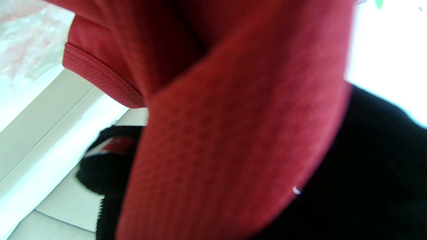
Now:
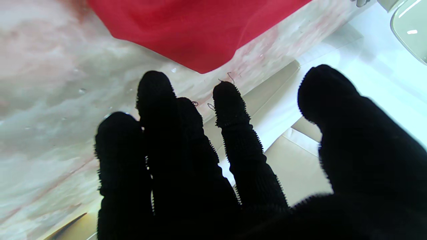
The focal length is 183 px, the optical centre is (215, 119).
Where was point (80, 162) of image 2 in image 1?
out of view
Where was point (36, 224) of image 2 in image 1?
out of view
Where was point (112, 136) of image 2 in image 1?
moved
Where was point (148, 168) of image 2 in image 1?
moved
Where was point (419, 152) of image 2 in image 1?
on the gripper
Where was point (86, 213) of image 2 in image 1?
out of view
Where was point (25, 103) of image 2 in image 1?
out of view
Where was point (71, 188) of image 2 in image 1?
out of view
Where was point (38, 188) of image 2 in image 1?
out of view
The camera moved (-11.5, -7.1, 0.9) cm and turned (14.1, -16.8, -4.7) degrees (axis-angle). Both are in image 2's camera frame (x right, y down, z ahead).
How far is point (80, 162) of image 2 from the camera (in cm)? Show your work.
In image 1: out of view, so can't triangulate
Depth ≈ 21.7 cm
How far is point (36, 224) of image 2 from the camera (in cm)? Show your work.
In image 1: out of view, so can't triangulate
Depth ≈ 28.5 cm
